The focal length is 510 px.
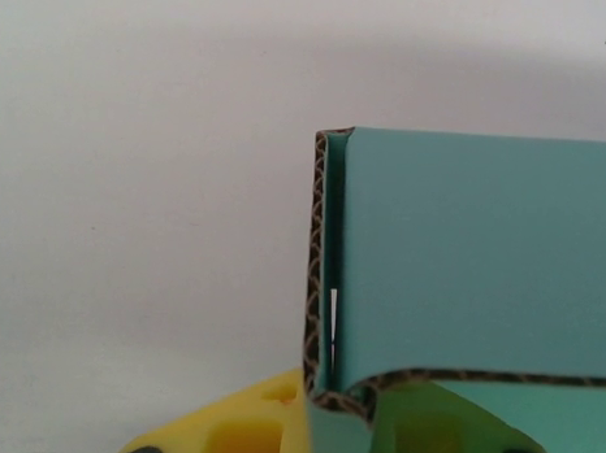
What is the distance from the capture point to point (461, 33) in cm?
27.0

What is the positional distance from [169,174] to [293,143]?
0.056 metres

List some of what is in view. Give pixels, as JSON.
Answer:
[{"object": "paper box", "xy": [529, 257]}]

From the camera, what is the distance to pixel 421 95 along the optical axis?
0.253 m

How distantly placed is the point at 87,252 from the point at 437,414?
0.168 m

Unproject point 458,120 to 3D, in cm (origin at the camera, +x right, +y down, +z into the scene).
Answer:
(7.9, -5.4, 25.2)

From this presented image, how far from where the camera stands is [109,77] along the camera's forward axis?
0.228 meters

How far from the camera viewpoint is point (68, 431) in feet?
0.609

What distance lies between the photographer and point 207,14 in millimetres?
246

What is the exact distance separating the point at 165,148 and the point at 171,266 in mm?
52

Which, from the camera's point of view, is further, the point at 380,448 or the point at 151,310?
the point at 151,310

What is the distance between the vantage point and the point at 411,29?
0.868 feet

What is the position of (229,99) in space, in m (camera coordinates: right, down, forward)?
(-0.034, -0.059, 0.234)

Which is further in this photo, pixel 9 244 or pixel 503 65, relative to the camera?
pixel 503 65

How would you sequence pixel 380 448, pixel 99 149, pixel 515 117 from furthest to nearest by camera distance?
pixel 515 117
pixel 99 149
pixel 380 448

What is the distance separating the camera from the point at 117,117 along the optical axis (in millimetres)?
223

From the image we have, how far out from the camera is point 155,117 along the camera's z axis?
22.5 centimetres

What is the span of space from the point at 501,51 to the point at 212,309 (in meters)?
0.205
